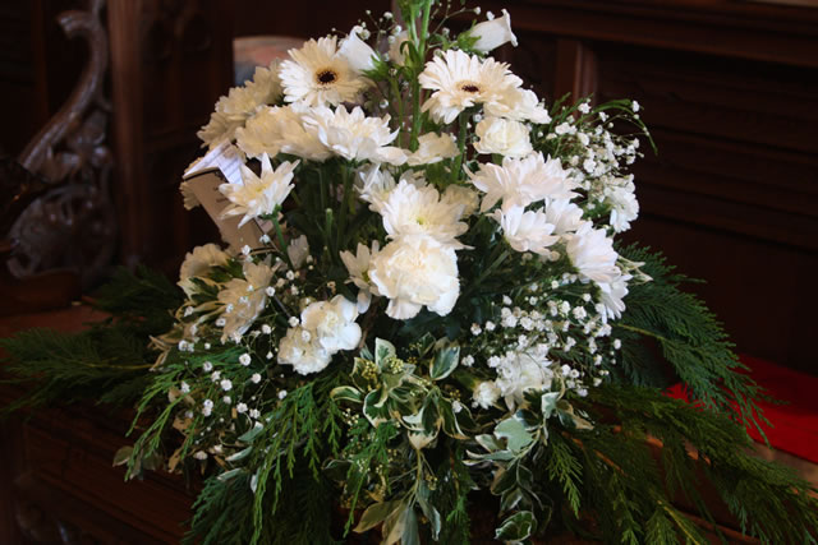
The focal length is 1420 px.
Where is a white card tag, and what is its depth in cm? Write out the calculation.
Pixel: (217, 207)
Endpoints: (196, 174), (251, 246)
Size in the image = sqrt((251 - 196)^2 + (246 - 174)^2) = 91 px
Actual size: about 8.1 cm
Distance = focal length * actual size / size in the image = 1420 * 8.1 / 91 = 126.4 cm
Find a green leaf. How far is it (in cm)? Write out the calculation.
Pixel: (376, 515)
Endpoints: (353, 530), (400, 500)
Size in the image = sqrt((400 - 353)^2 + (530 - 500)^2) = 56 px
Actual size: about 4.5 cm
Distance = focal length * actual size / size in the image = 1420 * 4.5 / 56 = 114.1 cm
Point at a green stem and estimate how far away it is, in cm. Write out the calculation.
Pixel: (460, 146)
Endpoints: (455, 181), (465, 110)
Size in the image = sqrt((465 - 455)^2 + (181 - 110)^2) = 72 px
Actual size: about 6.2 cm
Distance = focal length * actual size / size in the image = 1420 * 6.2 / 72 = 122.3 cm
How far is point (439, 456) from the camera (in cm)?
119.6
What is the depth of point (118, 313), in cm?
146.6
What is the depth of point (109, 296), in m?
1.48
